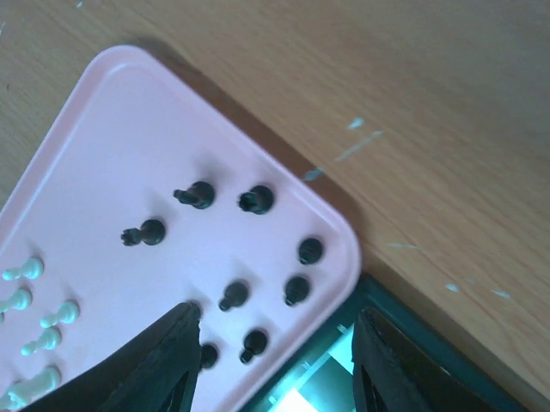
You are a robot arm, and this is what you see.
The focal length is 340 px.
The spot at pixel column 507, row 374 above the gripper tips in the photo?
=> No.
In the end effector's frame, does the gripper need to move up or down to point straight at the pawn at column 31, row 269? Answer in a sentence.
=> In the tool frame, pointing straight at the pawn at column 31, row 269 requires the gripper to move down.
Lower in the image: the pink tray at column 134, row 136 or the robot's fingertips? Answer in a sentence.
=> In the image, the robot's fingertips appear lower than the pink tray at column 134, row 136.
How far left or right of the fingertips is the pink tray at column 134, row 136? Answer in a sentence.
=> In the left-right direction, the pink tray at column 134, row 136 is displaced from the claw by 100 millimetres to the left.
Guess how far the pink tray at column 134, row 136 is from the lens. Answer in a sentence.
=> The pink tray at column 134, row 136 is at a depth of 229 millimetres.
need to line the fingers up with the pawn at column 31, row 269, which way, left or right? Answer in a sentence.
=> To grasp the pawn at column 31, row 269, the jaws have to slide left.
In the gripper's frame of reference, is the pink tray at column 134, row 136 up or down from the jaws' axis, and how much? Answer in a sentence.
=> The TCP, moving up or down in the tool frame to center on the pink tray at column 134, row 136, needs to go 15 millimetres up.
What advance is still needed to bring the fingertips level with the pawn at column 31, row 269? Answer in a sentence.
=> To be level with the pawn at column 31, row 269, the gripper must still advance 129 millimetres.
